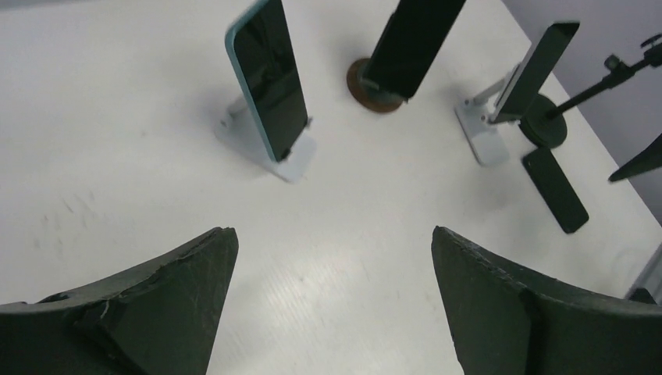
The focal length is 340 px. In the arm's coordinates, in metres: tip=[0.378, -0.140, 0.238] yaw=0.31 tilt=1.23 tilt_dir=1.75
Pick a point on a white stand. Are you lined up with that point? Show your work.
White stand: at (237, 132)
Where the gripper would land if lowered straight down: (257, 274)
Error right in the image ≈ -0.035 m
Error up in the image ≈ 0.158 m
Image right, in the arm's axes = (cos(yaw), sin(yaw)) = (cos(0.31), sin(0.31)) = (0.952, 0.305)
Image up, in the arm's axes = (-sin(yaw), cos(yaw)) = (-0.305, 0.952)
Move = error right × image right + error up × image up = -0.035 × (0.952, 0.305) + 0.158 × (-0.305, 0.952) = (-0.082, 0.140) m
Goal = tip + move = (0.378, -0.140) + (-0.082, 0.140) = (0.296, 0.000) m
Distance to move = √((-0.082)² + 0.140²) = 0.162 m
Lined up (within 0.02 m)? 0.162 ≥ 0.02, so no
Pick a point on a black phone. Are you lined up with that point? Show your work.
Black phone: at (421, 21)
Where the gripper would land if lowered straight down: (257, 274)
Error right in the image ≈ 0.155 m
Error up in the image ≈ 0.291 m
Image right, in the arm's axes = (cos(yaw), sin(yaw)) = (cos(0.31), sin(0.31)) = (0.952, 0.305)
Image up, in the arm's axes = (-sin(yaw), cos(yaw)) = (-0.305, 0.952)
Move = error right × image right + error up × image up = 0.155 × (0.952, 0.305) + 0.291 × (-0.305, 0.952) = (0.059, 0.324) m
Goal = tip + move = (0.378, -0.140) + (0.059, 0.324) = (0.437, 0.184) m
Distance to move = √(0.059² + 0.324²) = 0.329 m
Lined up (within 0.02 m)? 0.329 ≥ 0.02, so no
